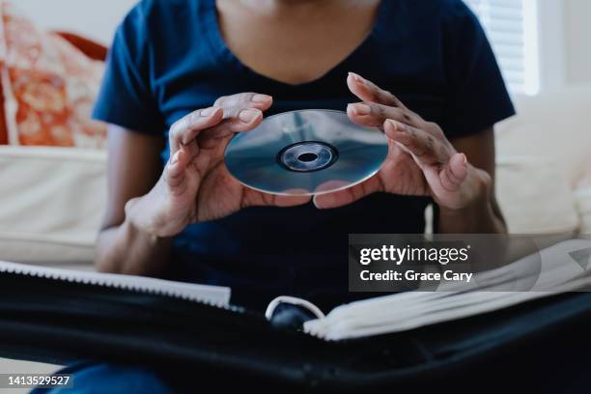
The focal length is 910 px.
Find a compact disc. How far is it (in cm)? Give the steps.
Pixel: (306, 153)
Edges: (225, 158), (387, 147)
Size in pixels = sqrt((387 - 225)**2 + (158 - 147)**2) = 162 px
Physical size ~ 12.0 cm
Distance = focal length * physical size / size in pixels = 910 * 12.0 / 162 = 67.4 cm
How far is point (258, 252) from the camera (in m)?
0.840
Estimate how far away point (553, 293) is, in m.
0.565
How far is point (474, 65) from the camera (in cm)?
90.6
